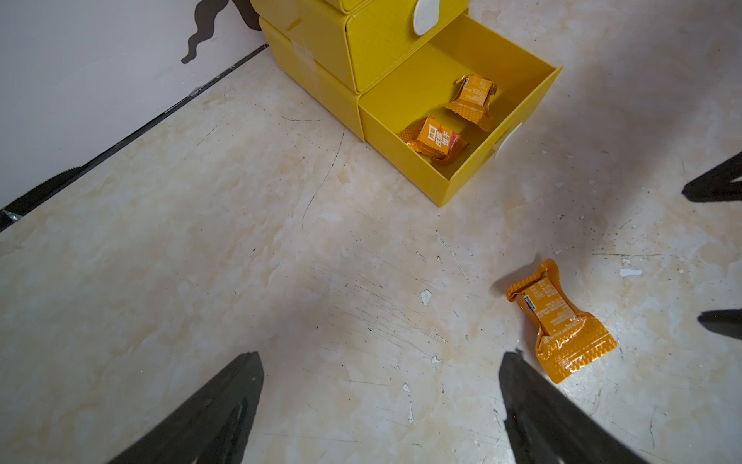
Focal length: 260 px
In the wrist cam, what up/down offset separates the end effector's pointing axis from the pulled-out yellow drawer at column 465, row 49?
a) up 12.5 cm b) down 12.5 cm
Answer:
a
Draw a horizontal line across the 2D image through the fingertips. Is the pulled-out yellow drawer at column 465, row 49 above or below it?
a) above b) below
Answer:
a
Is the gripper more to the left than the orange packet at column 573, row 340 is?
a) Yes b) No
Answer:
a
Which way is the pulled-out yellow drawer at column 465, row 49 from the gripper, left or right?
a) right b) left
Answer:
a
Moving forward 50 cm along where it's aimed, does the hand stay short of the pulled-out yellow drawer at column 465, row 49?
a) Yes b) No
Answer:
b
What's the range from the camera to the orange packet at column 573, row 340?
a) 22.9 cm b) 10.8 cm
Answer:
a
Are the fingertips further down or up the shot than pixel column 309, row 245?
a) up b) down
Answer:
b
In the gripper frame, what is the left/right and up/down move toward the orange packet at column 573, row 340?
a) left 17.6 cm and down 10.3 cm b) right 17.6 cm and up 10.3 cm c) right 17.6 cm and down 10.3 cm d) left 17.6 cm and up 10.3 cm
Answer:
c
